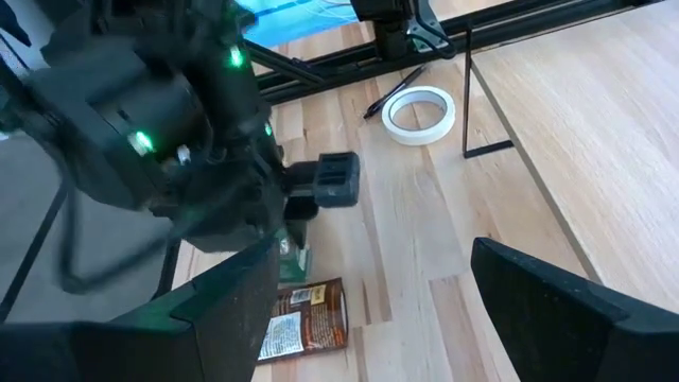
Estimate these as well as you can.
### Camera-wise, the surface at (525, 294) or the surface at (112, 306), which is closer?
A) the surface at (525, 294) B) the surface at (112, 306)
A

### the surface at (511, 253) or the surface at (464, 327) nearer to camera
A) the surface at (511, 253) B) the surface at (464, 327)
A

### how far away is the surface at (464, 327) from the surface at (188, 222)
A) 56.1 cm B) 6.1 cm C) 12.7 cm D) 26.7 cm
D

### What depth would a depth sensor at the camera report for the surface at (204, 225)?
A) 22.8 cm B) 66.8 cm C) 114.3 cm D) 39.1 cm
A

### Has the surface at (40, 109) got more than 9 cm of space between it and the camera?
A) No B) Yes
B

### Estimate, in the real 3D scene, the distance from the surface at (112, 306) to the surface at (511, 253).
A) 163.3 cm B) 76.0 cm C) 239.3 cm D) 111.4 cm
A

